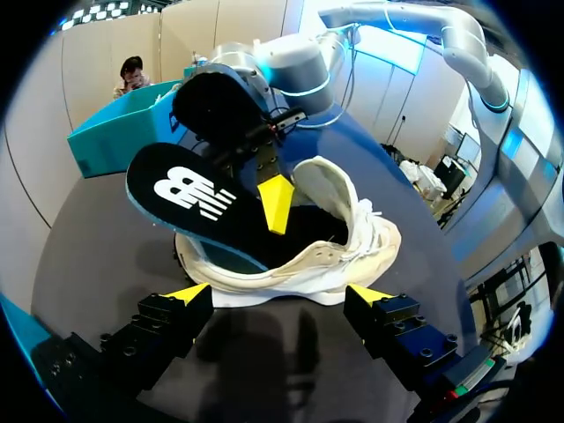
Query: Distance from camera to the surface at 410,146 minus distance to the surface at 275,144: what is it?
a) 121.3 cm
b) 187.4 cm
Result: b
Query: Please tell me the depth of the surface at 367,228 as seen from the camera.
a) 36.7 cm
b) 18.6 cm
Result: b
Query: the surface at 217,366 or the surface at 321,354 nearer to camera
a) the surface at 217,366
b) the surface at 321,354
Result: a
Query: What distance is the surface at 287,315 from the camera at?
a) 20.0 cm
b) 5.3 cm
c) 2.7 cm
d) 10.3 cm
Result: a
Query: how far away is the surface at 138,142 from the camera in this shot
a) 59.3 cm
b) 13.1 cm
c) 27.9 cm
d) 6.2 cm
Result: c
